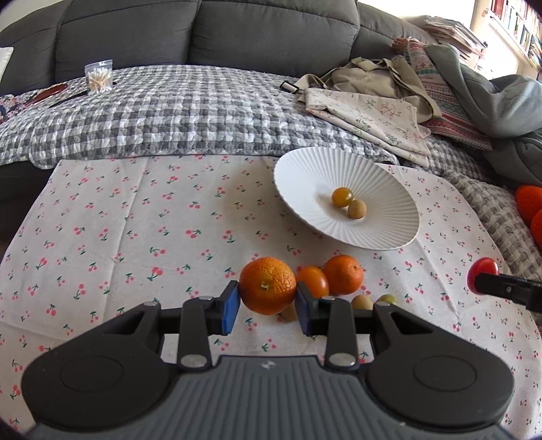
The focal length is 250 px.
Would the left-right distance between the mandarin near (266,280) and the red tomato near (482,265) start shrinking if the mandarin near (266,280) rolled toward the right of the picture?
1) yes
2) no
1) yes
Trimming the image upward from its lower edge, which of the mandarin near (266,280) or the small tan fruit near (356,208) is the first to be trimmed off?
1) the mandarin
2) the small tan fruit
1) the mandarin
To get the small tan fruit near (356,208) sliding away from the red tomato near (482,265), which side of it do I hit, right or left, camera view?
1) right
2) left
1) right
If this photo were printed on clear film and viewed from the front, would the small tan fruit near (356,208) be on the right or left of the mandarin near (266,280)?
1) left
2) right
2) right
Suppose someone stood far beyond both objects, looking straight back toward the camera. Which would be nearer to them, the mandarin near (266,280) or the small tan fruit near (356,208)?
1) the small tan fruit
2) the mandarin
1) the small tan fruit
